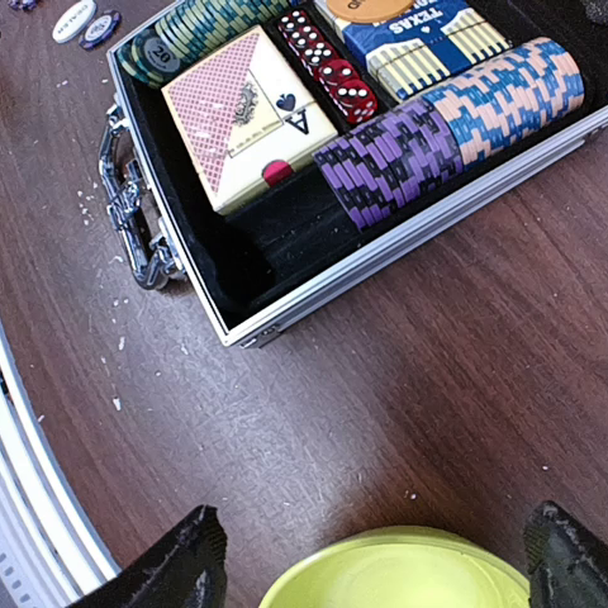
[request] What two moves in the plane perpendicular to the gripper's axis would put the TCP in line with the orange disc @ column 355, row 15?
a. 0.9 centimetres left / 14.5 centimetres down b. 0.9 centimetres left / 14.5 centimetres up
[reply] b
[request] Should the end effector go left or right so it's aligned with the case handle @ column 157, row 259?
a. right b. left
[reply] b
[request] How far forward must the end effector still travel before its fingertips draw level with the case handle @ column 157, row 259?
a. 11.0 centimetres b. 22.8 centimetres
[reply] a
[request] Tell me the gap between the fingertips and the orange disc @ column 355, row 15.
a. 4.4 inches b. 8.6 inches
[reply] b
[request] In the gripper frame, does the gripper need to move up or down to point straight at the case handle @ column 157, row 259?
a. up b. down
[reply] a
